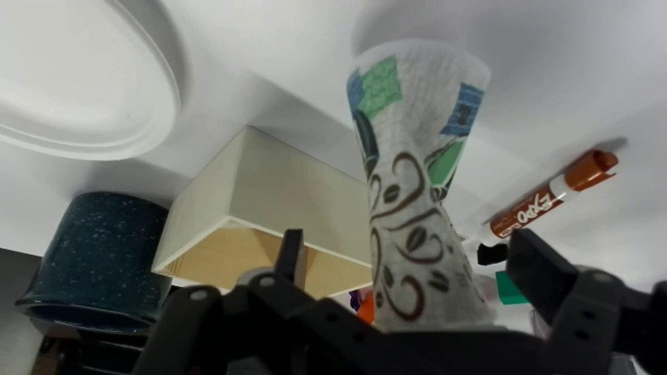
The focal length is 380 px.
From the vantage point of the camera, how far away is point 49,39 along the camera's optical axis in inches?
7.53

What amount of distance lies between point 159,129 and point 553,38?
213 millimetres

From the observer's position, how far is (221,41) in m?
0.187

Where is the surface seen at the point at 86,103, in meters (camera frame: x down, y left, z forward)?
(-0.052, 0.150, 0.230)

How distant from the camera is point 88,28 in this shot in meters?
0.184

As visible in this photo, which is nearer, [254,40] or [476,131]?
[254,40]

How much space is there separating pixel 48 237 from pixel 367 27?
423mm

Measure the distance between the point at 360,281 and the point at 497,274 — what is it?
202 millimetres

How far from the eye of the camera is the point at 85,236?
296 mm

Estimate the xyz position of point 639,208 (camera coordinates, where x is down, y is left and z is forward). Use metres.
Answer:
(0.014, -0.233, 0.294)

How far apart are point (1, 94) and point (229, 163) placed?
138mm

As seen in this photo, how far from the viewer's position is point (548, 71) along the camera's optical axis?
19.0 centimetres

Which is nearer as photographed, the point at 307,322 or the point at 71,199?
the point at 307,322

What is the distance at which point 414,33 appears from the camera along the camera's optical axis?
0.176 m

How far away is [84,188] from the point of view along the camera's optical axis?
319mm

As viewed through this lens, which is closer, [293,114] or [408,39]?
[408,39]

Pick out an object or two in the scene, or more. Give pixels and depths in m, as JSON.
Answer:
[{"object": "tilted paper cup", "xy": [414, 182], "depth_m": 0.147}]

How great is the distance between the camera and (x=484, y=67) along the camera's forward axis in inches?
7.45
